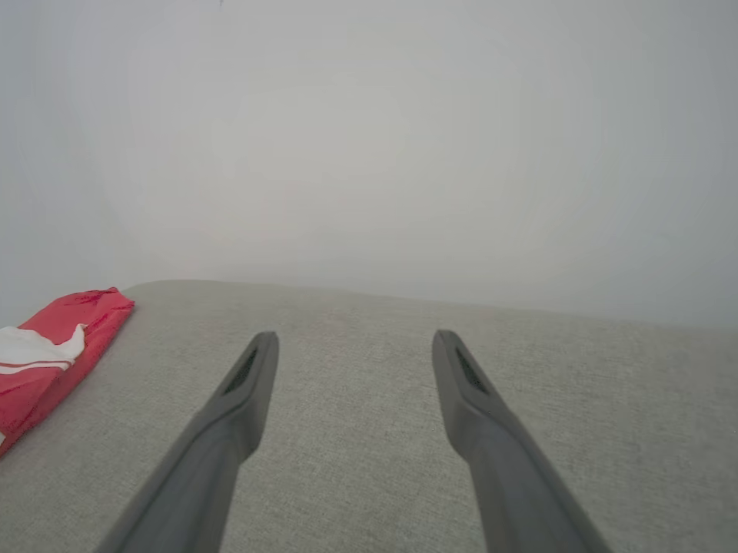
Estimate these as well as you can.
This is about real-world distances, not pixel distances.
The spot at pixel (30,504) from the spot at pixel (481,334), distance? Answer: approx 34.8 centimetres
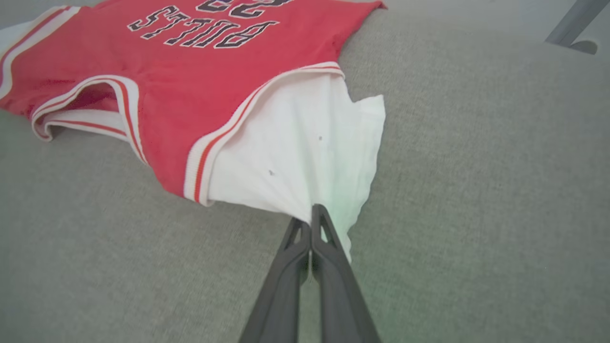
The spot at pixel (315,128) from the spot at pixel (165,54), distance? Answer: approx 18.4 centimetres
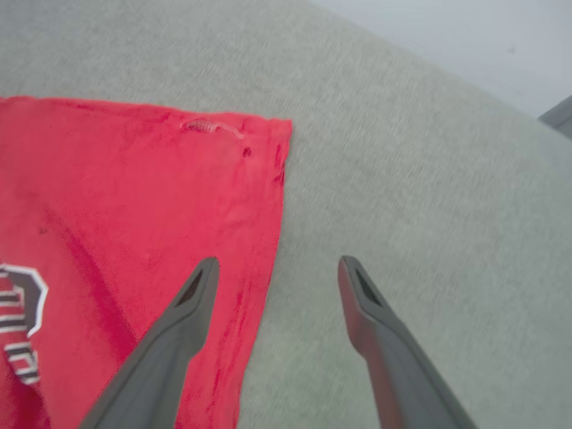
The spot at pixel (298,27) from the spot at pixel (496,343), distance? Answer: approx 33.1 centimetres
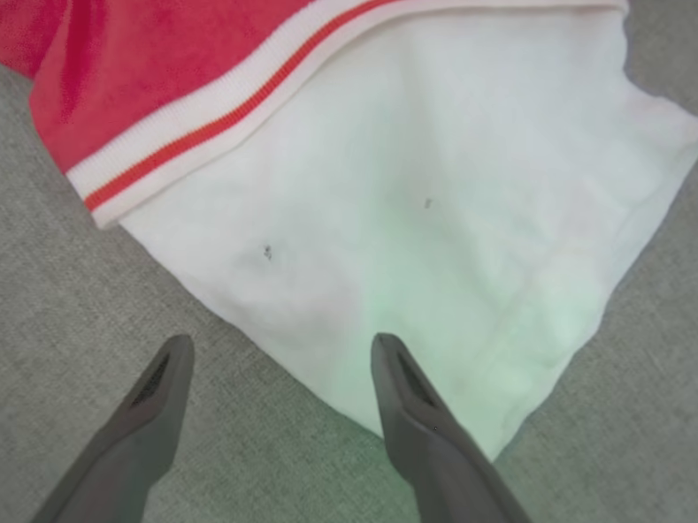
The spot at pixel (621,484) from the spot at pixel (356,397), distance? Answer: approx 9.5 centimetres
